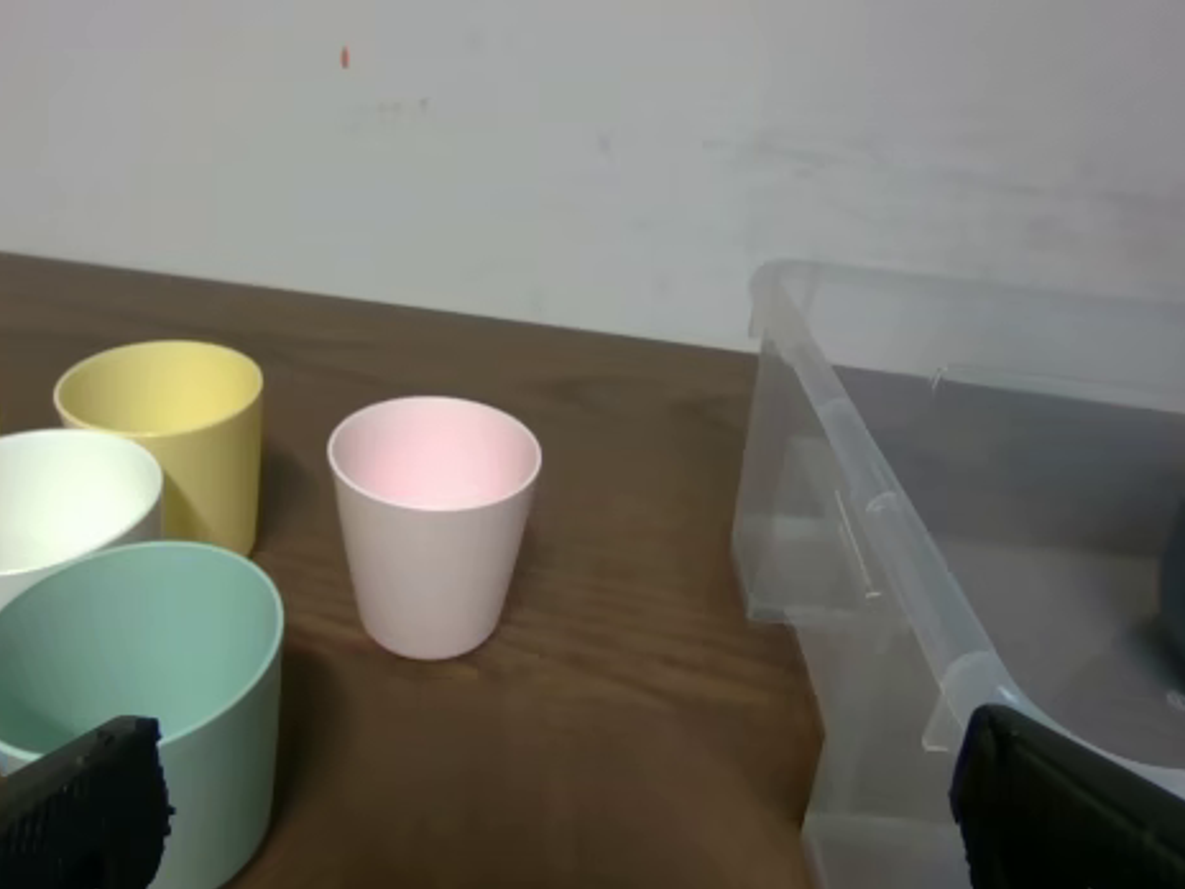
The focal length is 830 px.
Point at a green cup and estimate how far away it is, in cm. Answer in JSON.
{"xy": [144, 634], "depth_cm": 25.4}
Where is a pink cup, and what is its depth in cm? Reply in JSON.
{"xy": [432, 458], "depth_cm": 34.2}
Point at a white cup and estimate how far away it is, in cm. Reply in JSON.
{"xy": [42, 496], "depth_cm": 29.1}
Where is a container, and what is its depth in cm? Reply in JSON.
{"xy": [984, 420], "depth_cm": 38.8}
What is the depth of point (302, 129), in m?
0.571
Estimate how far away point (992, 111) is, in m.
0.509
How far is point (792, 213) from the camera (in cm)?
55.6
